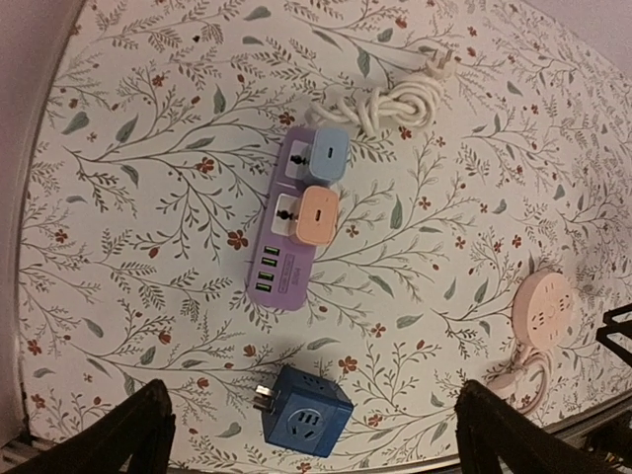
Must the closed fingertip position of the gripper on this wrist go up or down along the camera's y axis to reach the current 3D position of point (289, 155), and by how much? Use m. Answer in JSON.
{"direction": "up", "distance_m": 0.119}

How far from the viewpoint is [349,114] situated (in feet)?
0.960

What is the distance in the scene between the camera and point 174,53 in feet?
0.974

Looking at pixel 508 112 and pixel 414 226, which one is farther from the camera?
pixel 508 112

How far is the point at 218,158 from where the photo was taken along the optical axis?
303 mm

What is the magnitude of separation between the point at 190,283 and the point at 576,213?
1.724ft

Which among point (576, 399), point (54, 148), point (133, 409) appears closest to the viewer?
point (133, 409)

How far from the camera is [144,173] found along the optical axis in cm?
28.7

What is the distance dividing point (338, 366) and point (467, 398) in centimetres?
24.4

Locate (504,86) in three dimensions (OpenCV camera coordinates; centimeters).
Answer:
(26.2, -19.9, 38.2)

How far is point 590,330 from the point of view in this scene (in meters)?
0.403

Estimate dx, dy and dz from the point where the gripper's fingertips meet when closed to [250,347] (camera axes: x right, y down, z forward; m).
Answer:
(-0.059, 0.055, 0.207)

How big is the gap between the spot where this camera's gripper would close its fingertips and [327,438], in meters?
0.201

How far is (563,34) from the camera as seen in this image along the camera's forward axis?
1.419ft

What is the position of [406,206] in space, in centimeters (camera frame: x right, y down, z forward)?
(9.6, -2.6, 33.9)

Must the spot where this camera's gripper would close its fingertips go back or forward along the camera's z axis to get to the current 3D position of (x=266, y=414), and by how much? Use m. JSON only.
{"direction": "forward", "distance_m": 0.182}

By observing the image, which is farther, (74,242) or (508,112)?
(508,112)

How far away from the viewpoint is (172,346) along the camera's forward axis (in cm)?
28.5

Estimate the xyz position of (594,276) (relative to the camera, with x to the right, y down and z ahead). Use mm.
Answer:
(453, 73, 408)

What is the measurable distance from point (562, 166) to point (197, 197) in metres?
0.490

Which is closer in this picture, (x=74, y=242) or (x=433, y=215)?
(x=74, y=242)

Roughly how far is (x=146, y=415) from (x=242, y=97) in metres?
0.298

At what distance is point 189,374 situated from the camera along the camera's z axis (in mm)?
286

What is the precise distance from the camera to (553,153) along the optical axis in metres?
0.395

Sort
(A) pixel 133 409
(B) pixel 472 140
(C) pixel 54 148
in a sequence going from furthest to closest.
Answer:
1. (B) pixel 472 140
2. (C) pixel 54 148
3. (A) pixel 133 409

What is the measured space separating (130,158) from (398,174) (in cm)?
26.8

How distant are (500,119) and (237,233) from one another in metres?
0.352
